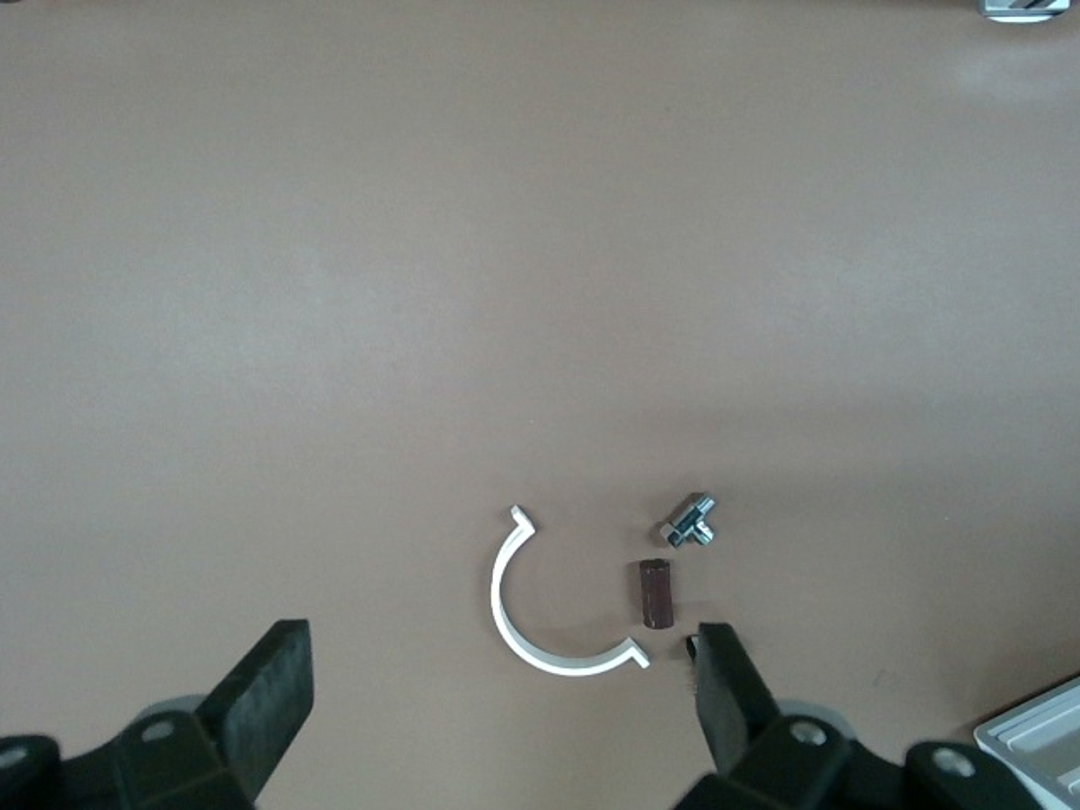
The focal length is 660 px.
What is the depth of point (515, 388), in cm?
62.7
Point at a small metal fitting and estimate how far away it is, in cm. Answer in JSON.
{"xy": [687, 523], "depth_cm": 62.3}
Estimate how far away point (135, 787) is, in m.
0.095
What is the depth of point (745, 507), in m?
0.644
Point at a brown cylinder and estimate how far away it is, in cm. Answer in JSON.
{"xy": [658, 611], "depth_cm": 62.5}
